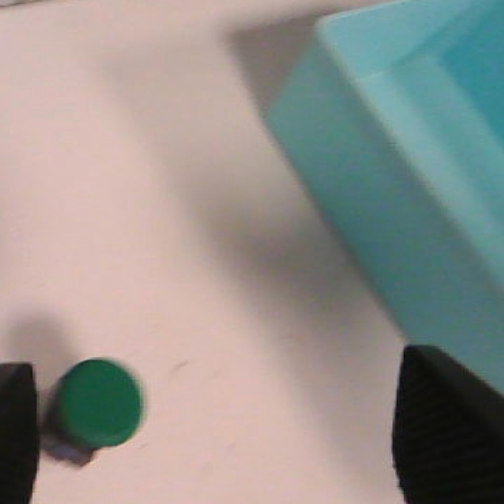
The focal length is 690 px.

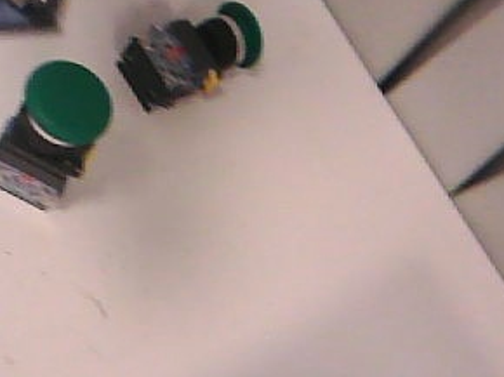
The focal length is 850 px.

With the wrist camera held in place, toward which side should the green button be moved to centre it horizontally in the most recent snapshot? right
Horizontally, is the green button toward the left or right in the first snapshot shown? left
